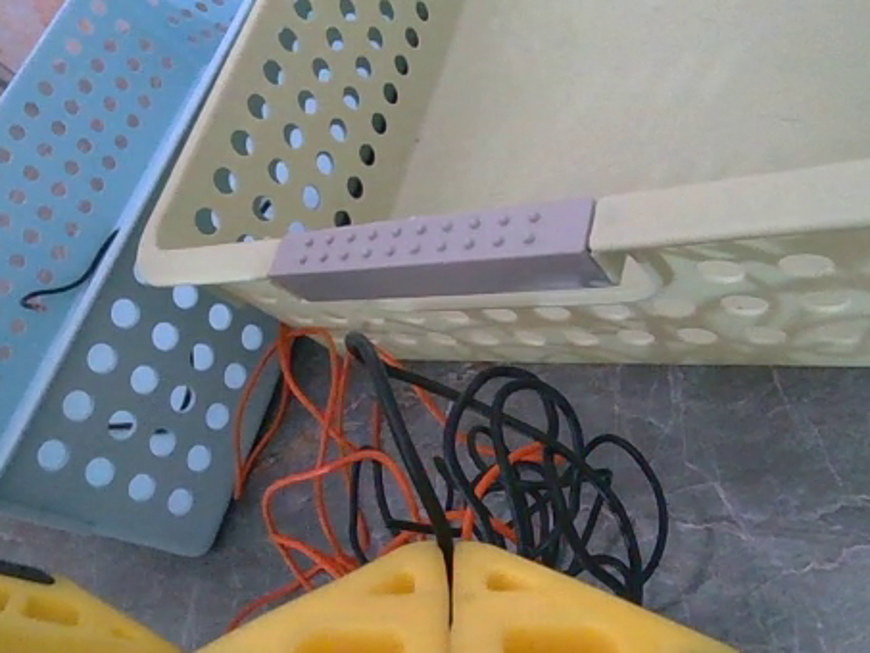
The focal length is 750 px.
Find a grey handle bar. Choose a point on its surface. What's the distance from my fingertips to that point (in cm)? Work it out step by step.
Where the fingertips would meet: pixel (454, 579), depth: about 9.3 cm
Grey handle bar: pixel (442, 252), depth: about 13.9 cm
Ahead = object depth - fingertip depth = 13.9 - 9.3 = 4.6 cm
Right of the fingertips: about -0.2 cm
Down from the fingertips: about -4.3 cm
Straight-line distance = sqrt(ahead^2 + right^2 + down^2) = sqrt(4.6^2 + (-0.2)^2 + (-4.3)^2) = 6.3 cm
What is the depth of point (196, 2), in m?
0.416
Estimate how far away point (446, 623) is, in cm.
7.2
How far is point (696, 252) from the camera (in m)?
0.132
